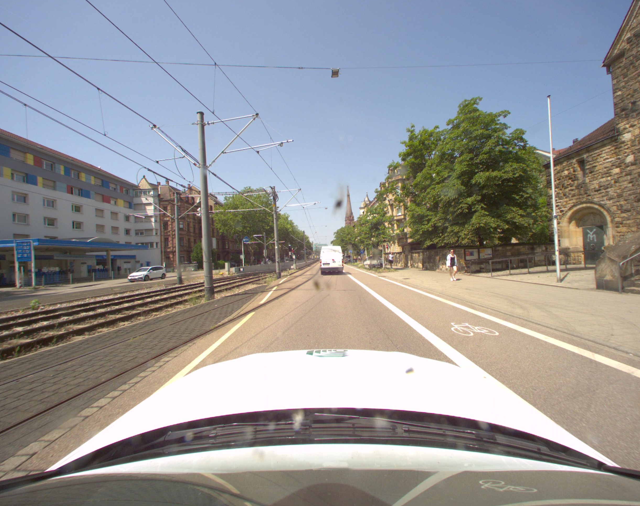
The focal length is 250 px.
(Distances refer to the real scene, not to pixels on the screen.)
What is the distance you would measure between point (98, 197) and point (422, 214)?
56159 mm

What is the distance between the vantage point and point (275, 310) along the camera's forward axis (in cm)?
744

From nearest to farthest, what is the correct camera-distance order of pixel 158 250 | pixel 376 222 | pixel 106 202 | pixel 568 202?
1. pixel 568 202
2. pixel 376 222
3. pixel 106 202
4. pixel 158 250

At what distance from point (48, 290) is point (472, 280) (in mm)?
34588

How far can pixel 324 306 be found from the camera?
774 cm

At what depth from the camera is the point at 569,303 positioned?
6.82 metres

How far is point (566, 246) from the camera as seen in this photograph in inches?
628

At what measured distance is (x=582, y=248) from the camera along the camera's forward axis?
50.4 feet

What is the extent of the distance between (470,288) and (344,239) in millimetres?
43742

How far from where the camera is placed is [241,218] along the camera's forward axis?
59609mm

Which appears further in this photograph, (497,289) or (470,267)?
(470,267)

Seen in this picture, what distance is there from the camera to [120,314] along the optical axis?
924 cm

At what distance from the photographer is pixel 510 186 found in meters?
17.0

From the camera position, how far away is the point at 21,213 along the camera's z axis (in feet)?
115

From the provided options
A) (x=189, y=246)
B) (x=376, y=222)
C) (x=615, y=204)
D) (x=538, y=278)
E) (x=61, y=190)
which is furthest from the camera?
(x=189, y=246)

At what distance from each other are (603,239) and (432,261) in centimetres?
965

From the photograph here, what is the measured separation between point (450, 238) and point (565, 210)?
284 inches

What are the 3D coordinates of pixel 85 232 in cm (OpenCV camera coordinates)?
(-3989, -343, 4405)

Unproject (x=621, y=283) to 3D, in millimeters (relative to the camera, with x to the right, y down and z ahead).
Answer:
(9392, 955, 7776)

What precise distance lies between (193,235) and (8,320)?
188ft

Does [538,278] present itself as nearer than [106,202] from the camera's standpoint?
Yes

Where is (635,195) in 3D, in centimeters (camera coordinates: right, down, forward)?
(1545, -278, 1223)

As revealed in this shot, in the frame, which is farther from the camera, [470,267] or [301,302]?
[470,267]
